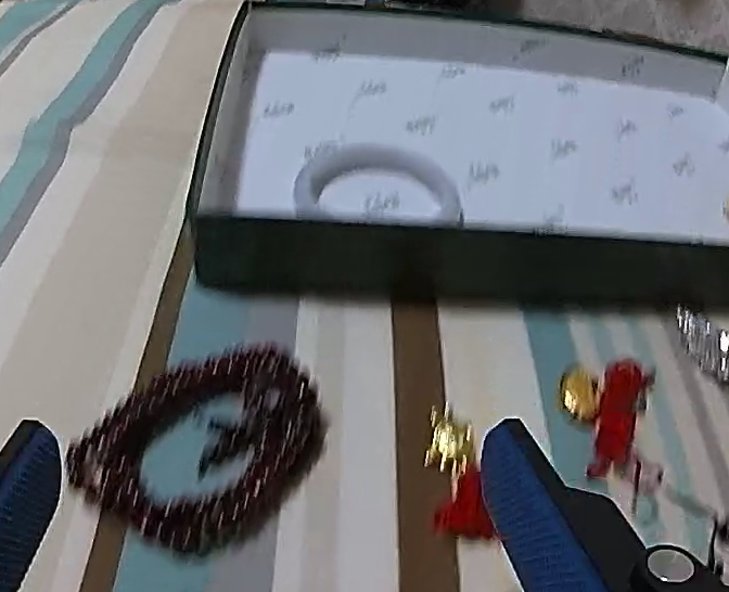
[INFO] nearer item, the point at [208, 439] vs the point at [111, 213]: the point at [208, 439]
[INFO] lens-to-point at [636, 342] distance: 241 mm
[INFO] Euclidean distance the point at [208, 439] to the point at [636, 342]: 160 mm
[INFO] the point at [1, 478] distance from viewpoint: 87 mm
